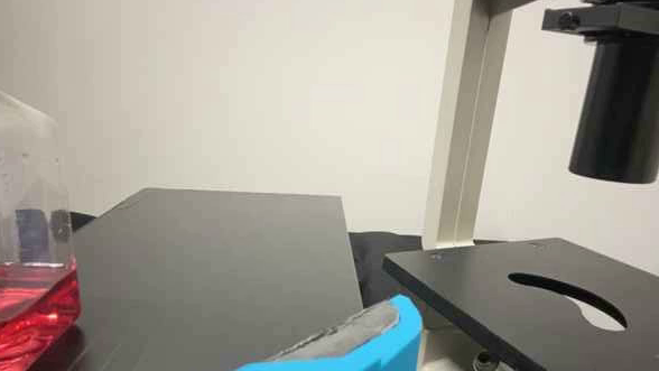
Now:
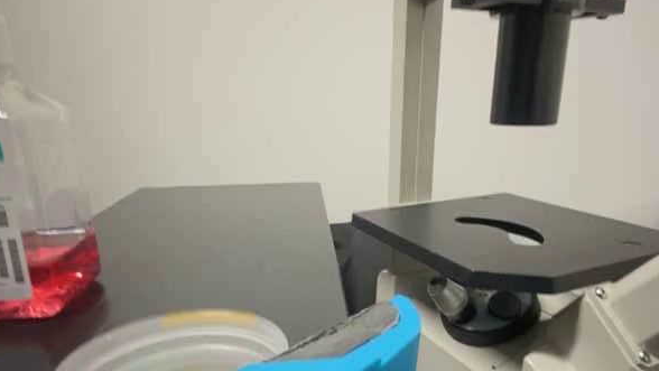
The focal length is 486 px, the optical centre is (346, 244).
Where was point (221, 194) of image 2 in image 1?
[232, 206]
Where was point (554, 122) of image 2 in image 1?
[652, 181]
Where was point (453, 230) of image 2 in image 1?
[506, 292]
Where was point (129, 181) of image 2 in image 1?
[136, 172]
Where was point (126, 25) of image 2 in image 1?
[145, 7]
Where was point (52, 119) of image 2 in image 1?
[30, 130]
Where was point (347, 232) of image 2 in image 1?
[362, 248]
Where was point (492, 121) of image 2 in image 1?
[571, 169]
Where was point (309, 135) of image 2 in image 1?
[330, 139]
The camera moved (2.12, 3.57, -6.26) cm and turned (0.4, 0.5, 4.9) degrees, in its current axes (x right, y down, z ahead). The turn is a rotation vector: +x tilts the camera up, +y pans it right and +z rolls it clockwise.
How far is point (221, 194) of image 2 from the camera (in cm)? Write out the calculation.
Match in image 1: (232, 206)
Lens distortion: small
With the camera's turn undone = (232, 206) rotated by (-0.4, -0.5, -4.9) degrees = (225, 219)
Parallax in y = 219 - 194 = 25 px
Pixels from centre = 219 - 244 = -25 px
Depth = (focal length · move down - pixels from centre · move ahead) / parallax = (486 · 3.57 - (-25) · (-6.26)) / 25 = (1735.02 - 156.5) / 25 = 1578.52 / 25 = 63.1 cm
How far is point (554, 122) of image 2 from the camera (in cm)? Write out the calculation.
Match in image 1: (652, 181)
Lens distortion: small
With the camera's turn undone = (652, 181) rotated by (-0.4, -0.5, -4.9) degrees = (639, 159)
Parallax in x = 639 - 554 = 85 px
Pixels from centre = 639 - 346 = 293 px
Depth = (focal length · move right - pixels from centre · move ahead) / parallax = (486 · 2.12 - 293 · (-6.26)) / 85 = (1030.32 - (-1834.18)) / 85 = 2864.5 / 85 = 33.7 cm
